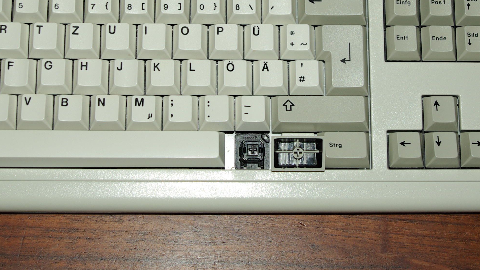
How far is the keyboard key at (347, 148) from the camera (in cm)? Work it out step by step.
Edge pixels: (323, 150), (369, 150)
Actual size ~ 2.4 cm
Apparent size = 369 - 323 = 46 px
Focal length ~ 1100 px
Distance from the camera = focal length * actual size / apparent size = 1100 * 2.4 / 46 = 57.4 cm
